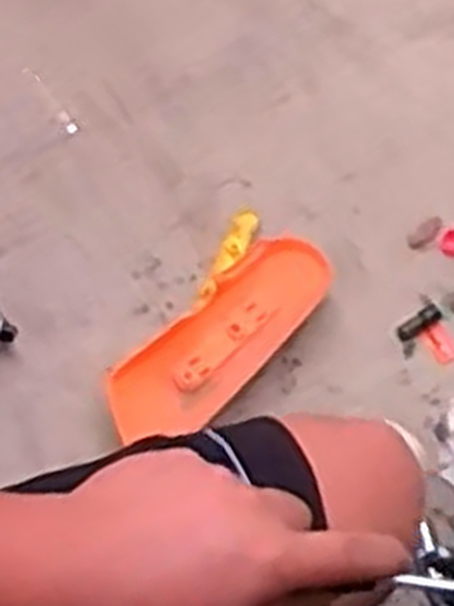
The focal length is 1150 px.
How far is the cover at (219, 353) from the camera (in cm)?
126.7
